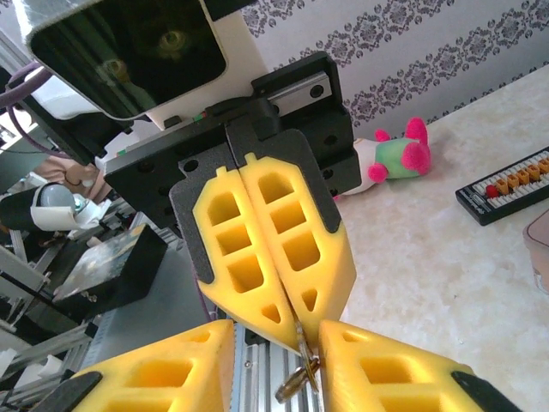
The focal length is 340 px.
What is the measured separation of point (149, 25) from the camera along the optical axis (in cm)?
8.8

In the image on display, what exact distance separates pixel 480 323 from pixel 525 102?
427 millimetres

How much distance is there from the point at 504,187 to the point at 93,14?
1.674ft

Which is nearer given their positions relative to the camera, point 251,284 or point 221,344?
point 221,344

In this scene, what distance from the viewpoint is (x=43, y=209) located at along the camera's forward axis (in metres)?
0.840

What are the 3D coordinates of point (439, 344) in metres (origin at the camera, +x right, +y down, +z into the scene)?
(0.184, 0.156, 0.373)

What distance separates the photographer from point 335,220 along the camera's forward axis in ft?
0.343

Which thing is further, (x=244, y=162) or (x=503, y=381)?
(x=503, y=381)

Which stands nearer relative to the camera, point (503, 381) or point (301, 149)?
point (301, 149)

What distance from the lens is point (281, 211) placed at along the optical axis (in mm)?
110

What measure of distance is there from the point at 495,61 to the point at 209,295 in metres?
0.803

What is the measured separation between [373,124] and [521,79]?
280mm

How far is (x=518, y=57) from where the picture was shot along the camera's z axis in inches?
26.39

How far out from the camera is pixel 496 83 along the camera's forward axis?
699mm

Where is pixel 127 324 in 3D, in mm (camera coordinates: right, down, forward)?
(-326, 260, 728)

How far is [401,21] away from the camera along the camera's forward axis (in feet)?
2.074

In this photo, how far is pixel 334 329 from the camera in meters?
0.082

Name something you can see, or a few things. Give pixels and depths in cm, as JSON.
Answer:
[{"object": "key", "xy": [302, 373], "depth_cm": 8.7}]
